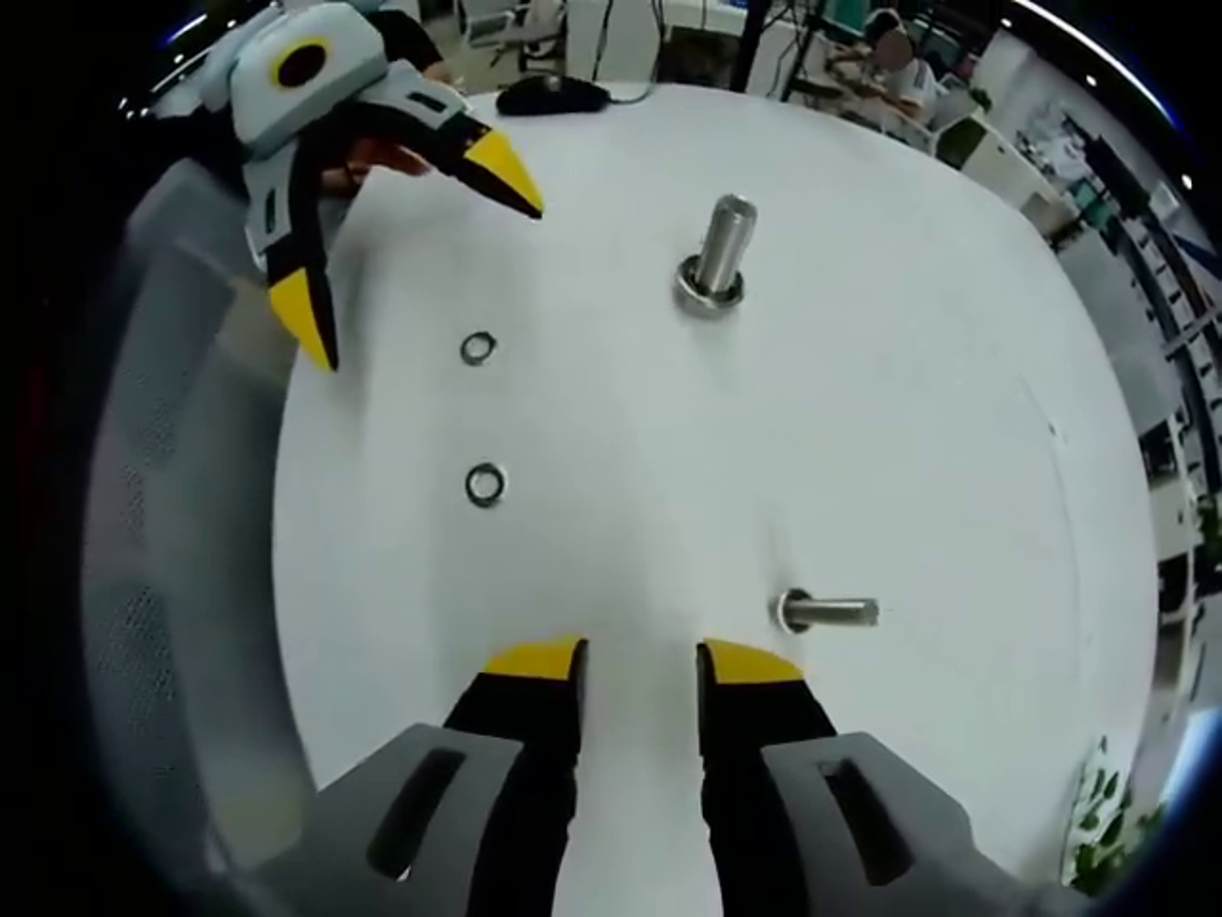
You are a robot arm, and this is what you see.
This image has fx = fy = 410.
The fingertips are 2.8 centimetres off the table.
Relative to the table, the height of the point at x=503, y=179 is 6.9 centimetres.
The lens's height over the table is 16.5 centimetres.
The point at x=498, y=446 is 0.0 centimetres above the table.
